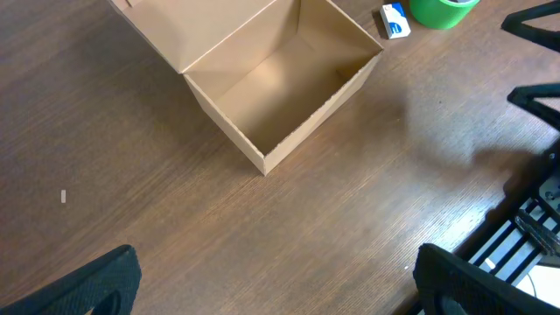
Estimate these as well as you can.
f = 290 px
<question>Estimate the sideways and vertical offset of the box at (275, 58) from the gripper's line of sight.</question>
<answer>left by 0.9 centimetres, up by 1.9 centimetres</answer>
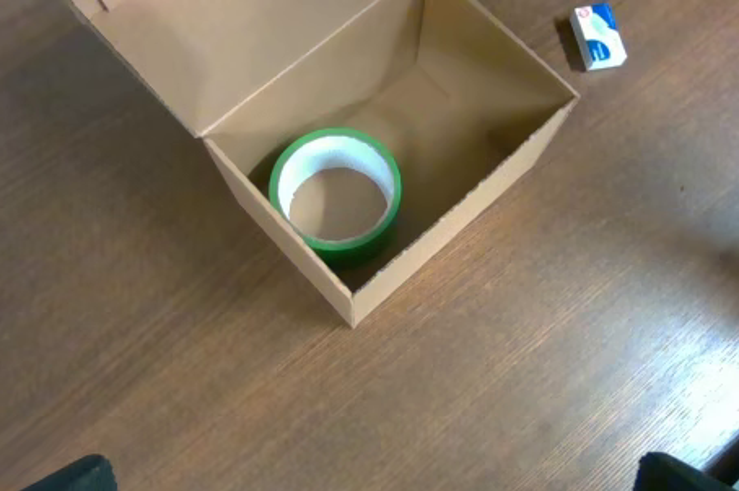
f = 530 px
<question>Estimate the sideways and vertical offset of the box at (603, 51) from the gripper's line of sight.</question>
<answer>right by 18.1 centimetres, up by 6.1 centimetres</answer>
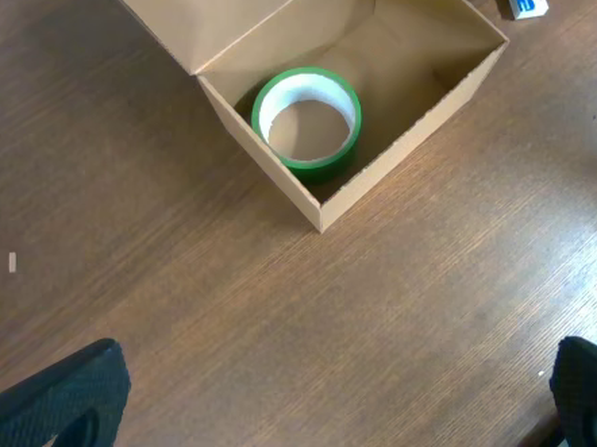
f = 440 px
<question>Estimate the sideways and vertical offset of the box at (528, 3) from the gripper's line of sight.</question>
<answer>right by 18.1 centimetres, up by 6.1 centimetres</answer>
